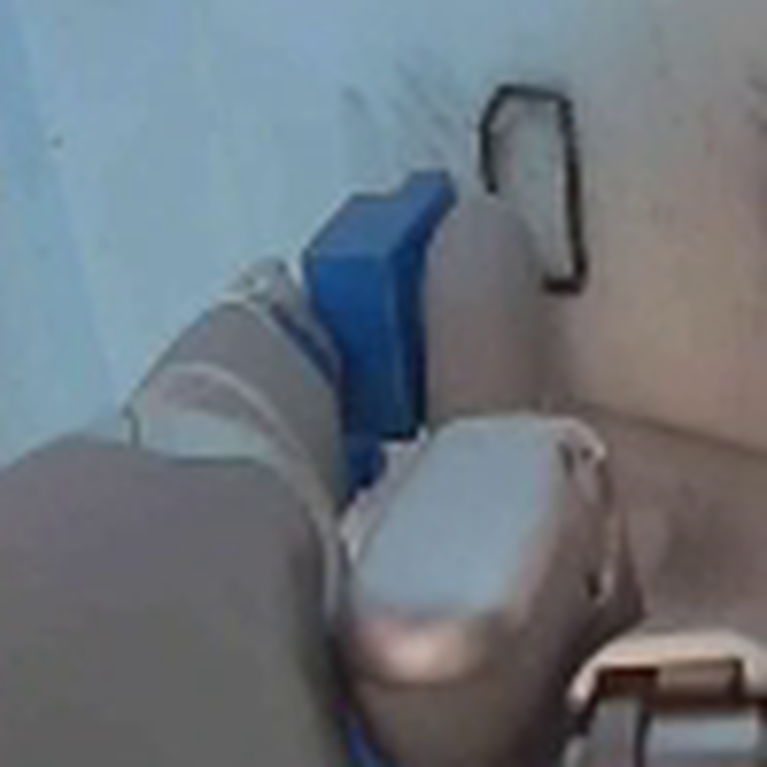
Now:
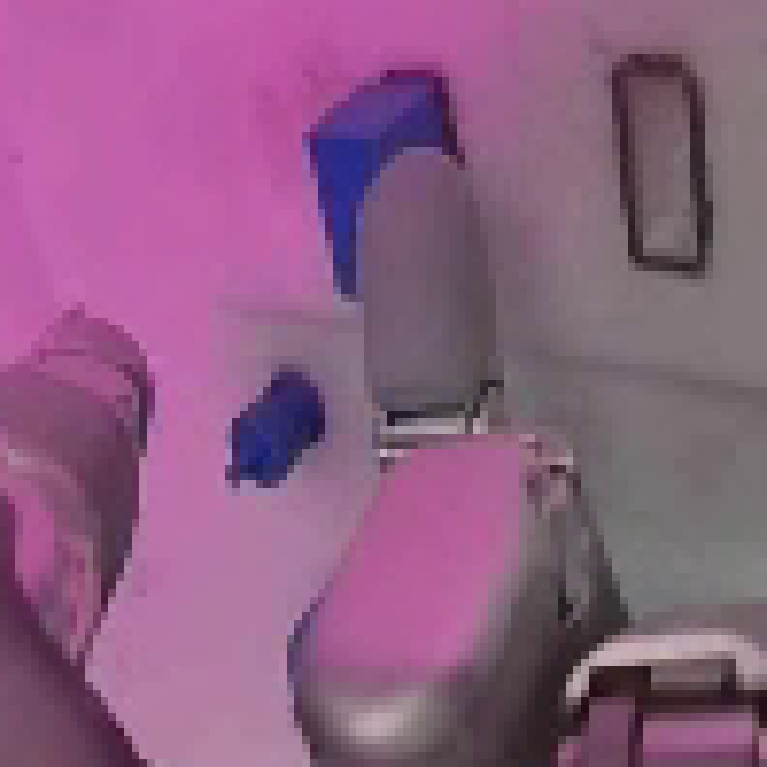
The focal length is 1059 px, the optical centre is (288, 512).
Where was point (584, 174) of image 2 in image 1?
[726, 227]
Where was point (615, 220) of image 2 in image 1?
[757, 283]
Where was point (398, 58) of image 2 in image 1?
[517, 74]
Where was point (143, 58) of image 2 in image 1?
[211, 45]
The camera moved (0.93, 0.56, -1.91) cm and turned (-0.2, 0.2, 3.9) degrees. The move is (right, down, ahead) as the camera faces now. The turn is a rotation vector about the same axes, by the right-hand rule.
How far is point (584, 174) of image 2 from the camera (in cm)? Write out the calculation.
Match in image 1: (726, 227)
Lens distortion: too large to triangulate
Estimated depth ≈ 13.5 cm
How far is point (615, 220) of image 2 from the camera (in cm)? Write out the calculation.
Match in image 1: (757, 283)
Lens distortion: too large to triangulate
Estimated depth ≈ 13.6 cm
